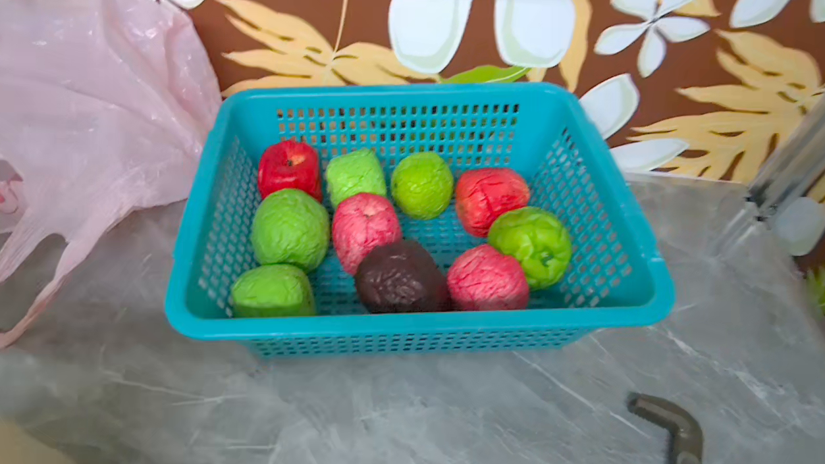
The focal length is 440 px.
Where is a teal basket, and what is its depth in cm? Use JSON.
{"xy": [519, 126], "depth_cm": 46.8}
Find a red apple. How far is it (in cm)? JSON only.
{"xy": [291, 159], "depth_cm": 44.2}
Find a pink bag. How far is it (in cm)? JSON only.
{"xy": [50, 129], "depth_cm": 42.3}
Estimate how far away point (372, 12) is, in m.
0.458
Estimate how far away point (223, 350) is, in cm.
39.3
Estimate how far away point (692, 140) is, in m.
0.515
